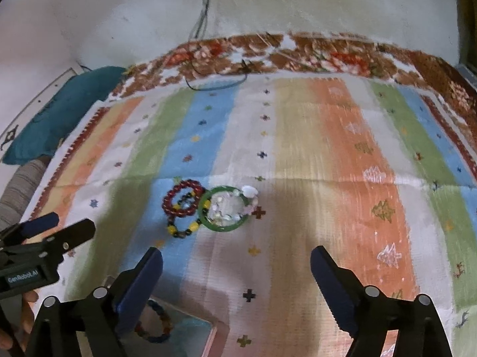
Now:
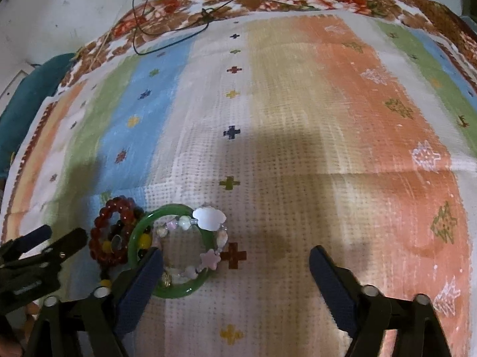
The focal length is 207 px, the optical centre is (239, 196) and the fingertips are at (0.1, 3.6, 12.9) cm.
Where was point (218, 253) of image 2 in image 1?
[251, 209]
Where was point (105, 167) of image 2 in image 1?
[174, 163]
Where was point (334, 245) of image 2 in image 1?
[311, 211]
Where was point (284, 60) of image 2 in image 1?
[296, 114]
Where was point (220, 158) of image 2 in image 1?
[255, 167]
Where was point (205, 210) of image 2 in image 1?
[247, 187]
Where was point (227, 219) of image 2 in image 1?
[258, 193]
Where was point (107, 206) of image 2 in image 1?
[180, 184]
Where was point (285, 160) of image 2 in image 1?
[289, 171]
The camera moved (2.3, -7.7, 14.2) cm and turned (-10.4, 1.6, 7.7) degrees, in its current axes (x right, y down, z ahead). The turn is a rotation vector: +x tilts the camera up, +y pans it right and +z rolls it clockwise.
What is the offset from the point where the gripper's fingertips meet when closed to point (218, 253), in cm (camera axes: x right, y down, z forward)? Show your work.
Same point in image 1: (251, 209)
Lens distortion: small
Corrected for the turn = (251, 209) rotated by (10.4, -1.6, -7.7) degrees = (244, 170)
Shift in y = 170 - 253 = -83 px
Pixels from centre = 170 - 196 = -26 px
Depth = (focal length · move down - pixels from centre · move ahead) / shift = (207 · (-7.7) - (-26) · 14.2) / (-83) = (-1593.9 - (-369.2)) / (-83) = -1224.7 / (-83) = 14.8 cm
Right of the camera ≈ -1.6 cm
Down from the camera ≈ 4.2 cm
From the fingertips = (right, down, depth) - fingertips = (-1.6, 4.2, 14.8) - (0.1, 3.6, 12.9) = (-1.7, 0.6, 1.9) cm
Is that point where the fingertips would close? no
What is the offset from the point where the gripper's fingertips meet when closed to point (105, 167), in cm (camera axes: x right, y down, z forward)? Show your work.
Same point in image 1: (174, 163)
Lens distortion: too large to triangulate
Depth by eye ≈ 22.0 cm
Right of the camera ≈ -17.1 cm
Down from the camera ≈ -3.8 cm
From the fingertips = (right, down, depth) - fingertips = (-17.1, -3.8, 22.0) - (0.1, 3.6, 12.9) = (-17.2, -7.4, 9.1) cm
Is that point where the fingertips would close? no
